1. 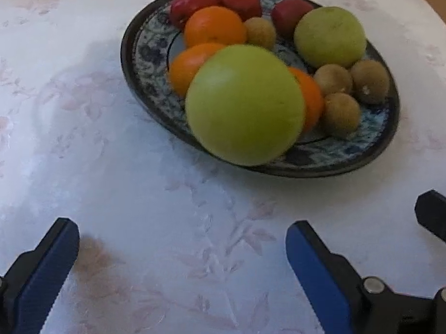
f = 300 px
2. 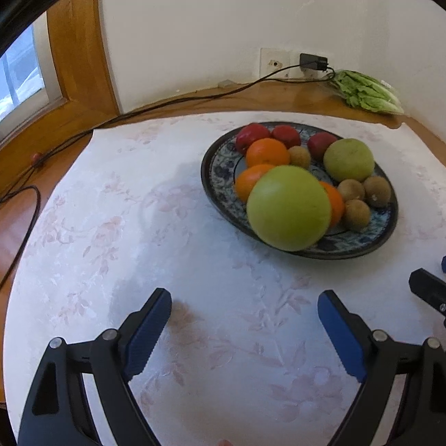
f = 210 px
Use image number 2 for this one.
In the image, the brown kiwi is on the right.
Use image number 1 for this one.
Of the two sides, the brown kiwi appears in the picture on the right.
